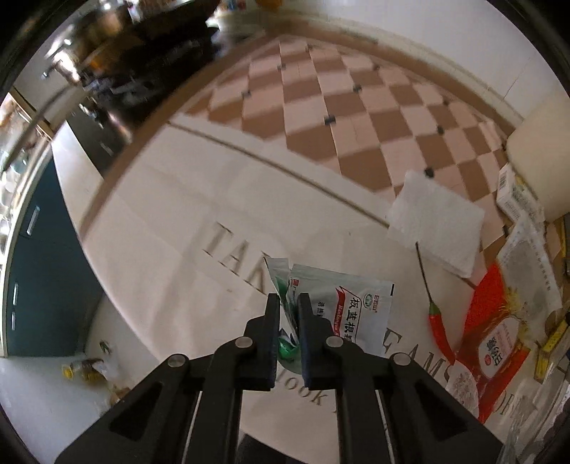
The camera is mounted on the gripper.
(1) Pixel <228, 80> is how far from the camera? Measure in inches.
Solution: Roughly 10.5 in from the viewpoint.
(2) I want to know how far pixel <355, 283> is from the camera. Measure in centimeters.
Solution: Approximately 14.0 cm.
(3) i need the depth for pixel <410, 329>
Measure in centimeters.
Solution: 15.8 cm.
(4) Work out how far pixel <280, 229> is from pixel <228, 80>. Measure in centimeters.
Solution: 27.1 cm
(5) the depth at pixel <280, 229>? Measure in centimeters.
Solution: About 19.3 cm from the camera.
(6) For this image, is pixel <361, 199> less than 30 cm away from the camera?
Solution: Yes.
